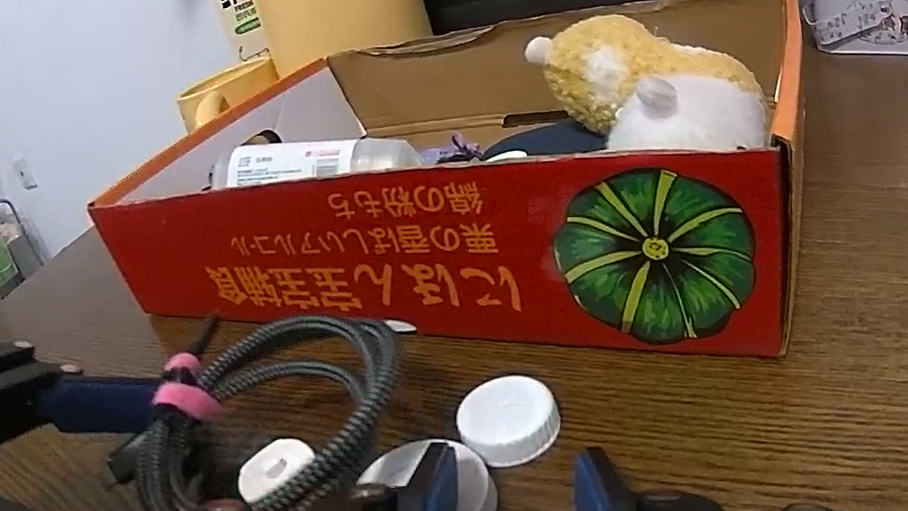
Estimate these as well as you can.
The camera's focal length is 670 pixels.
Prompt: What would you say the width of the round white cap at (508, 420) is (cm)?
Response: Roughly 2.9 centimeters

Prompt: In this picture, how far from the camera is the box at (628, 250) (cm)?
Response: Roughly 18.6 centimeters

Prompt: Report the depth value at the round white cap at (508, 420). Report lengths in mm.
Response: Roughly 187 millimeters

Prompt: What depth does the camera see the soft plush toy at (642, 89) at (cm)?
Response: Roughly 21.1 centimeters

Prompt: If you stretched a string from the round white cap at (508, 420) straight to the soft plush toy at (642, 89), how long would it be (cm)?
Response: Roughly 11.6 centimeters

